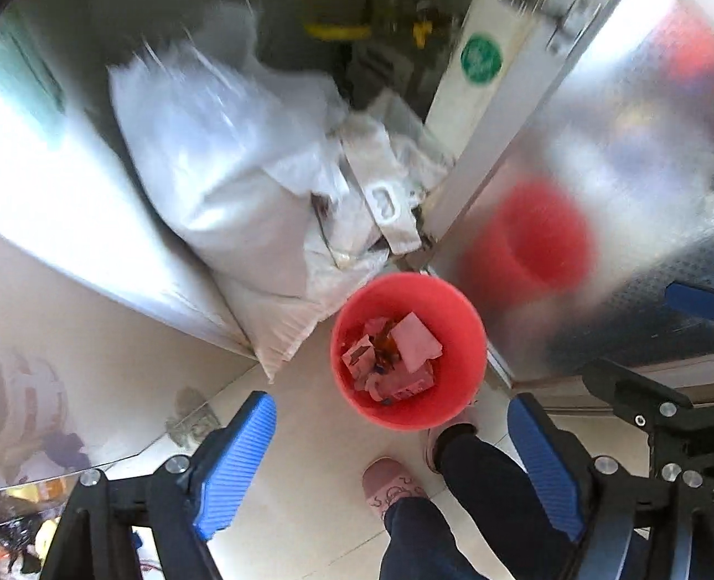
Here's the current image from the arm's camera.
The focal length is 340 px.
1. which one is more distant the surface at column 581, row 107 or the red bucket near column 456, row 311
The farther one is the red bucket near column 456, row 311.
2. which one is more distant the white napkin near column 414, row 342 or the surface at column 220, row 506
The farther one is the white napkin near column 414, row 342.
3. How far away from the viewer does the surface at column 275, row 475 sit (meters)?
Roughly 0.608 m.
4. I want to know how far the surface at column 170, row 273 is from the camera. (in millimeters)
Around 304 mm.
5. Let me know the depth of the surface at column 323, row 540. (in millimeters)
Looks like 574 mm.
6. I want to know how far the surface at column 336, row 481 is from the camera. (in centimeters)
Somewhere near 61.3 cm.
